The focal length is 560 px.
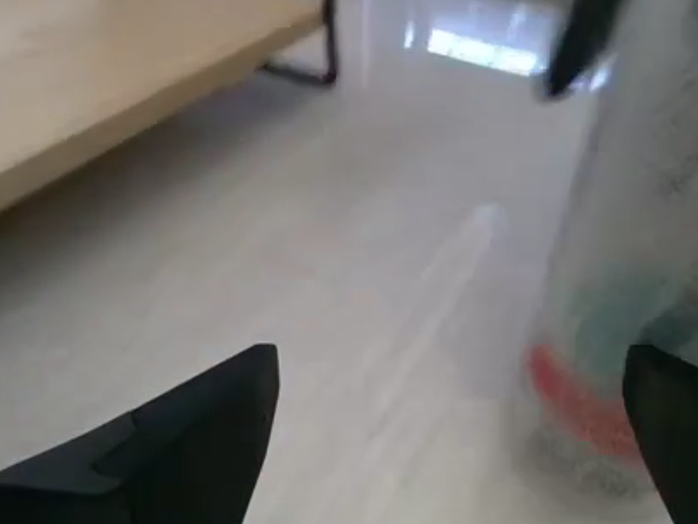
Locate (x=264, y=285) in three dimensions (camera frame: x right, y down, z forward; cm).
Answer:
(-3.2, 0.9, 21.6)

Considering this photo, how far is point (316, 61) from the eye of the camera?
14.07 inches

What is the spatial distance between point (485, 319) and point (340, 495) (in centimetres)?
8.2

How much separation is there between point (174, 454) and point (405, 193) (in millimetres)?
199

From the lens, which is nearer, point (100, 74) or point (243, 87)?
point (100, 74)

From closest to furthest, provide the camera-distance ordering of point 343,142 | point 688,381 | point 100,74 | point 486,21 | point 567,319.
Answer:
point 688,381
point 567,319
point 100,74
point 343,142
point 486,21

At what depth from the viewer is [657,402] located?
86 millimetres

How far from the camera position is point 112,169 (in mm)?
274

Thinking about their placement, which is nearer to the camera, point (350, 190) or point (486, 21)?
point (350, 190)

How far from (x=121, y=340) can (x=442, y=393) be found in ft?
0.367

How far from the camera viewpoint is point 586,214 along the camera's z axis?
0.108 meters

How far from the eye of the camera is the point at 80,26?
0.927ft

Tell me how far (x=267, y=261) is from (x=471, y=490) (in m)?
0.117

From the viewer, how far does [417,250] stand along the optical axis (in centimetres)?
22.9

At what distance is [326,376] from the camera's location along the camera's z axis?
18.5 cm

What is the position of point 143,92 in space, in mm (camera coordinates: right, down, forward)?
(-84, -70, 235)

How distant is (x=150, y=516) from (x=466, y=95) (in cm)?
30.3

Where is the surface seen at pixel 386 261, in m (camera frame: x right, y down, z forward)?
(0.016, 0.000, 0.225)

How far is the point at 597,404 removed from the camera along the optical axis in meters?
0.124

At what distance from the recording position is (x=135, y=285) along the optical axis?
0.217m

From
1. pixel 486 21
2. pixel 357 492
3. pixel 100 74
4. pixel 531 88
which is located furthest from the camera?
pixel 486 21

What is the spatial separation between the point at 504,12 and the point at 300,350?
347 mm

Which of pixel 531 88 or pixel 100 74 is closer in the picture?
pixel 100 74
